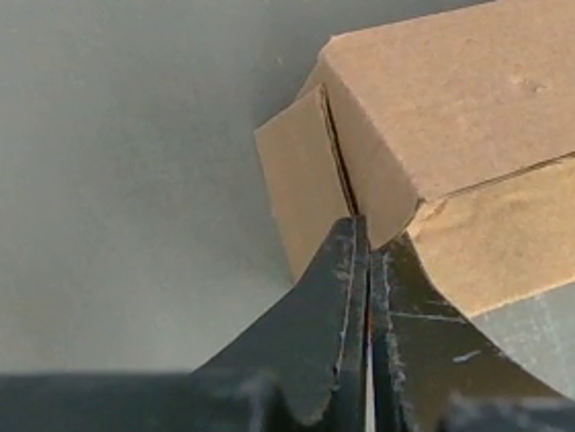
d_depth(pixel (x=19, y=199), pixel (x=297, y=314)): 127 millimetres
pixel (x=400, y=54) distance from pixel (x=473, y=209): 34 millimetres
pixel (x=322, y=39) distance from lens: 240 millimetres
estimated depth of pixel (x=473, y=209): 156 millimetres
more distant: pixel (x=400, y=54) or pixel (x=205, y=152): pixel (x=205, y=152)
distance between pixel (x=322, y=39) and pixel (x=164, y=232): 74 millimetres
